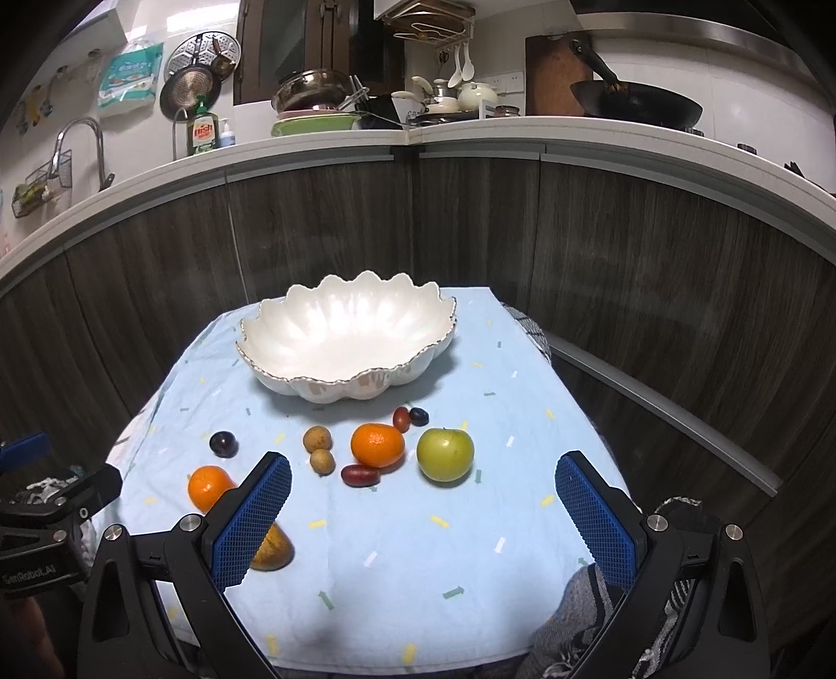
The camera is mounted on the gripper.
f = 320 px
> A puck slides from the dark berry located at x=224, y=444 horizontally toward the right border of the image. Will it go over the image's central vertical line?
yes
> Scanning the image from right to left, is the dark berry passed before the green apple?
no
